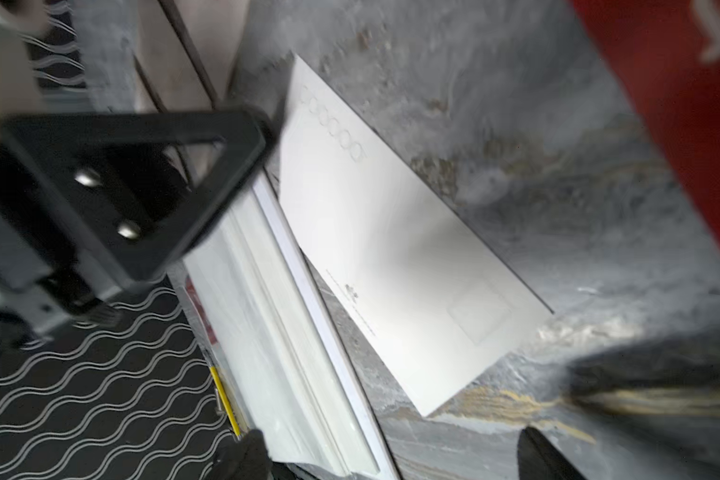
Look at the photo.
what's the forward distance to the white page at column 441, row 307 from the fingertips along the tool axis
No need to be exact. About 0.05 meters
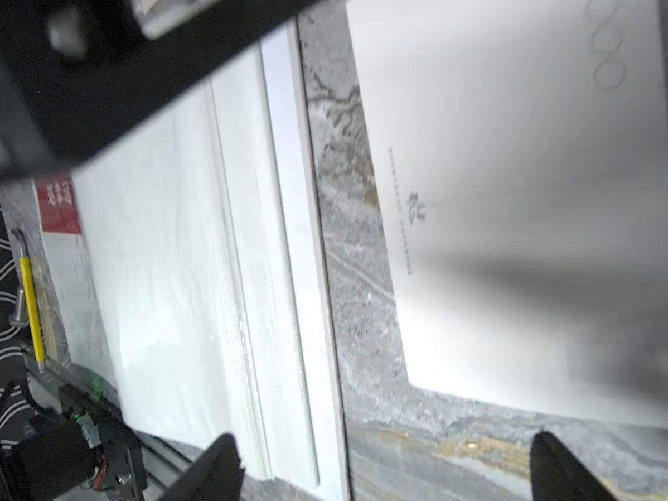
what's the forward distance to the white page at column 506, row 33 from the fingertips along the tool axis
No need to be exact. About 0.07 meters
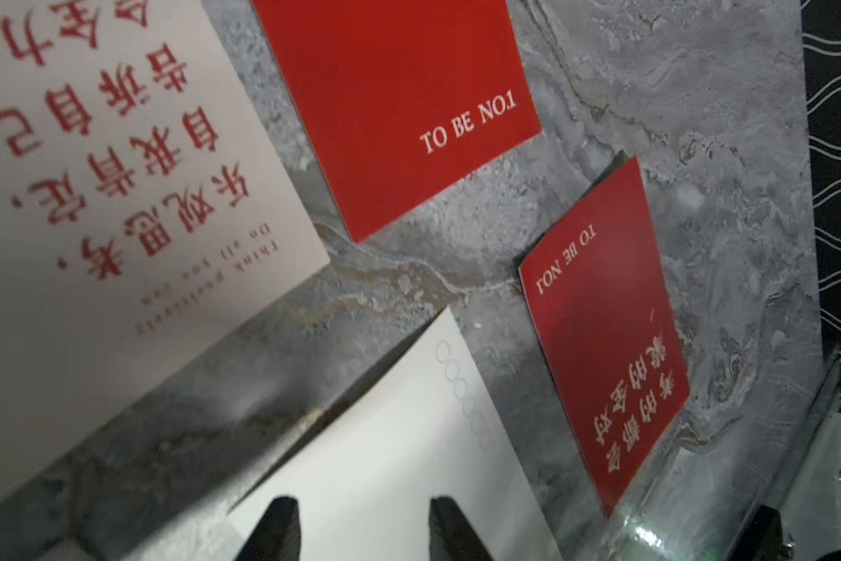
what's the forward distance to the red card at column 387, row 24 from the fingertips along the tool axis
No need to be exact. About 0.09 meters
